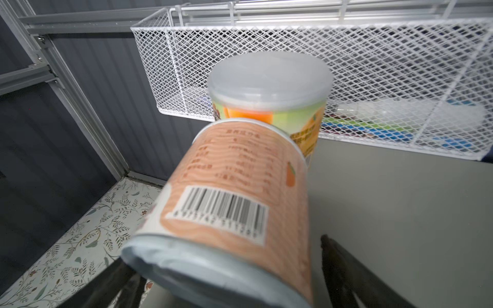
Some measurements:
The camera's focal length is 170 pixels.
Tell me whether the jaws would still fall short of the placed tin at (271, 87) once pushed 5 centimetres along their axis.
No
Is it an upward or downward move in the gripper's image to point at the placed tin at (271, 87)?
Up
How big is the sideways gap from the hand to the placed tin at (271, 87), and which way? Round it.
Right 2 centimetres
